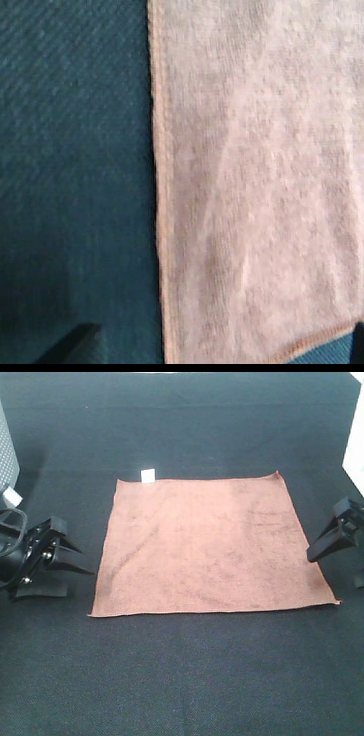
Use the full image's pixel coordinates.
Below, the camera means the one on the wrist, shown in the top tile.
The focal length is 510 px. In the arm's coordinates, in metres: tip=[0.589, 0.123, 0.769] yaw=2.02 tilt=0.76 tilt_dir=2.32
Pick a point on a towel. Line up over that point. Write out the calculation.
Towel: at (333, 176)
Spot straight below the gripper: (130, 314)
Error right in the image ≈ 0.106 m
Error up in the image ≈ 0.038 m
Image right, in the arm's axes = (cos(yaw), sin(yaw)) = (cos(2.02), sin(2.02)) = (-0.434, 0.901)
Image up, in the arm's axes = (-sin(yaw), cos(yaw)) = (-0.901, -0.434)
Move = error right * image right + error up * image up = 0.106 * (-0.434, 0.901) + 0.038 * (-0.901, -0.434) = (-0.080, 0.079) m
Target = tip + move = (0.589, 0.123) + (-0.080, 0.079) = (0.509, 0.202) m
Distance to move = sqrt((-0.080)^2 + 0.079^2) = 0.112 m
Lined up to begin with (within 0.02 m)? 0.112 >= 0.02, so no
